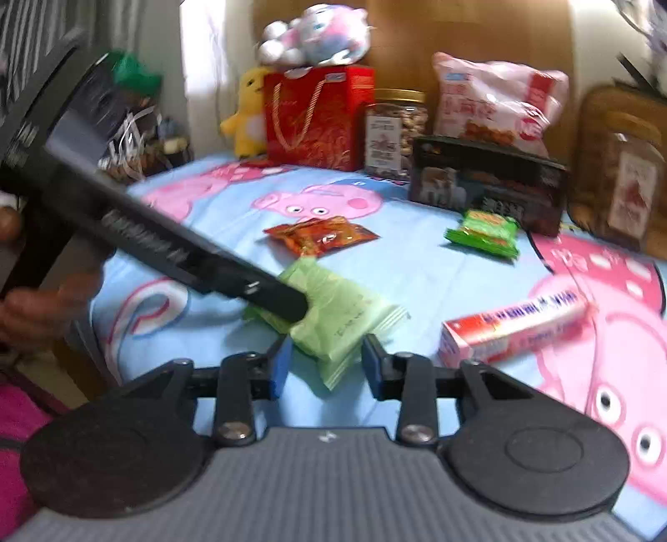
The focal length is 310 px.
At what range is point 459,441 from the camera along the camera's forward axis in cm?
4.9

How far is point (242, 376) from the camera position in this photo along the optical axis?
80 millimetres

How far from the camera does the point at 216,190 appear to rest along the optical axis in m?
0.466

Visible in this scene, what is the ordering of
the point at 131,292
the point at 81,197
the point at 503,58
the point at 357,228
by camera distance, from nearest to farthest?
the point at 81,197 → the point at 131,292 → the point at 357,228 → the point at 503,58

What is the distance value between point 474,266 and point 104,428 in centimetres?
26.8

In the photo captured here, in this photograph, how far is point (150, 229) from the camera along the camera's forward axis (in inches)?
3.75

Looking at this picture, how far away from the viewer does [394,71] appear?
20.68 inches

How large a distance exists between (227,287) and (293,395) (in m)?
0.068

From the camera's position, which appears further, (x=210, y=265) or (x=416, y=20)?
(x=416, y=20)

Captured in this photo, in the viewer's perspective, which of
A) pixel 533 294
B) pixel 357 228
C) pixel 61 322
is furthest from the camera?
pixel 357 228

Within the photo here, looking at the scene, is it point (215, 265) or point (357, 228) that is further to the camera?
point (357, 228)

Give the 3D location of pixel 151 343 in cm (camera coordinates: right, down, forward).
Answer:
(-11.9, 5.3, 18.7)

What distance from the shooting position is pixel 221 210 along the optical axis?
383 mm

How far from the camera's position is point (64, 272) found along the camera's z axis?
0.389 feet

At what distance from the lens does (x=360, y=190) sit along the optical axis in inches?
16.87

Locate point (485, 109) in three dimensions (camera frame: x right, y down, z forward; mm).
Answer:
(257, -252, 400)

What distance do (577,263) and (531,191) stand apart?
99 mm

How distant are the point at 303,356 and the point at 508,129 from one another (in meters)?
0.456

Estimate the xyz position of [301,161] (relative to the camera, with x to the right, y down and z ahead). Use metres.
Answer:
(-0.046, -0.211, 0.596)

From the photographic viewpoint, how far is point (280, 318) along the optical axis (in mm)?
154

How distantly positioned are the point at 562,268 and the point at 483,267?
90 mm

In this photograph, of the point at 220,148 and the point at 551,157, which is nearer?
the point at 551,157

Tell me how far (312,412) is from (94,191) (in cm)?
13.6
